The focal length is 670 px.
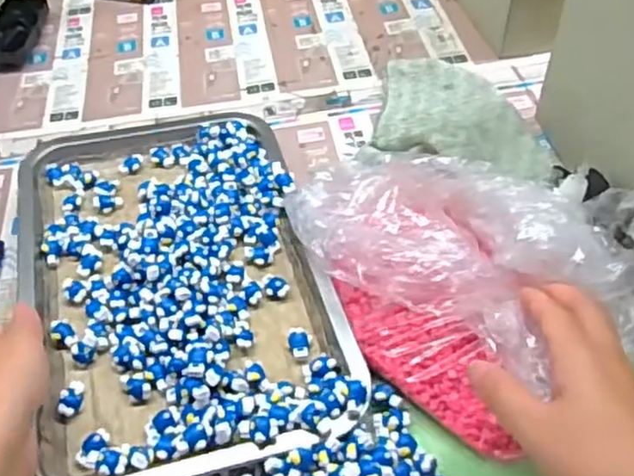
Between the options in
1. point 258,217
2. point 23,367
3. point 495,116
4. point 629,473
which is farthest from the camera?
point 495,116

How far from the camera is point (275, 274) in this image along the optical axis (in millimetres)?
500

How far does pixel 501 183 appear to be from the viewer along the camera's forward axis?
456 mm

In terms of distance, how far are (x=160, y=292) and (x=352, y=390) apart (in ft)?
0.474

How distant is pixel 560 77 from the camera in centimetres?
54.4

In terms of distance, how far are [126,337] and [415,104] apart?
0.329 m

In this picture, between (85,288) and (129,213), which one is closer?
(85,288)

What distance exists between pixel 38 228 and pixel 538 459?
1.239 ft

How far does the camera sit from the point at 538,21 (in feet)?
1.967

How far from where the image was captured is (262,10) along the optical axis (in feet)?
2.421

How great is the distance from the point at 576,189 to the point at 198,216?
10.55 inches

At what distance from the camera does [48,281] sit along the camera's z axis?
0.482 metres

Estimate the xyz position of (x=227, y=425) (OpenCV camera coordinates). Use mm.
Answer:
(-52, 108, 394)

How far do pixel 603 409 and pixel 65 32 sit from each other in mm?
659

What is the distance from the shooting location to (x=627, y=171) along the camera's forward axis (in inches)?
18.89

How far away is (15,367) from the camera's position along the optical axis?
365 millimetres

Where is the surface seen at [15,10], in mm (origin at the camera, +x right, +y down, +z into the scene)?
(-338, -255, 717)

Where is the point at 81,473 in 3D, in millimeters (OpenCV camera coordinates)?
(-138, 137, 394)

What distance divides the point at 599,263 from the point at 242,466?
9.53 inches

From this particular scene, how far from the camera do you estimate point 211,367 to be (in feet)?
1.357

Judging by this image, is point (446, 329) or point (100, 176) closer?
point (446, 329)

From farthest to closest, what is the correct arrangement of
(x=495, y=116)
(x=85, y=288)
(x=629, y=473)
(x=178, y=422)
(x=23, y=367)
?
(x=495, y=116)
(x=85, y=288)
(x=178, y=422)
(x=23, y=367)
(x=629, y=473)

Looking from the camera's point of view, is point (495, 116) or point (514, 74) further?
point (514, 74)
